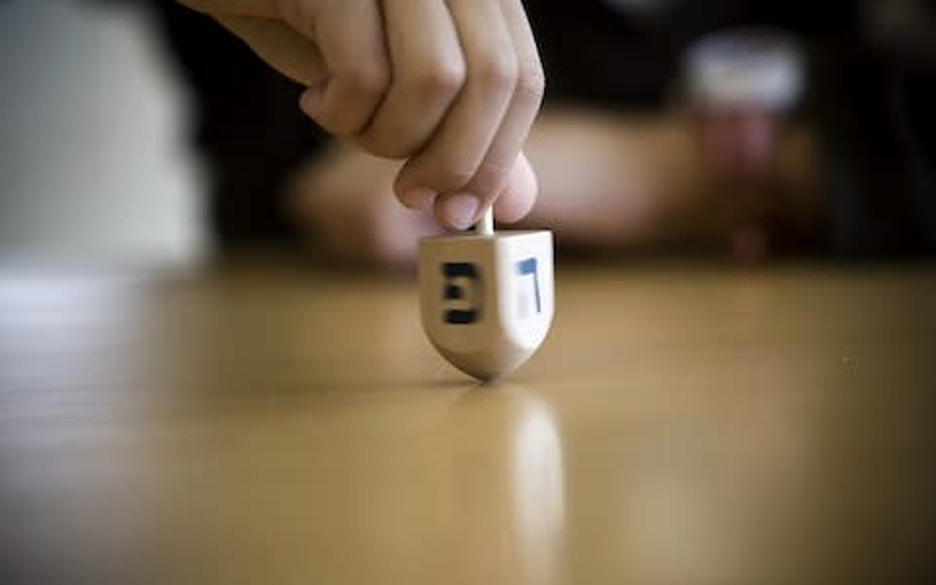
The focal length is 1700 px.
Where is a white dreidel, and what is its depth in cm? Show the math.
Location: (486, 297)
Opposite edges: (480, 379), (490, 209)
Apparent size = √((490 − 480)² + (379 − 209)²) = 170 px
True size ≈ 3.4 cm
Depth = focal length × true size / apparent size = 1700 × 3.4 / 170 = 34.0 cm
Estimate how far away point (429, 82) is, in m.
0.326
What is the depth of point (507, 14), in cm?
33.4
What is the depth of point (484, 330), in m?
0.340
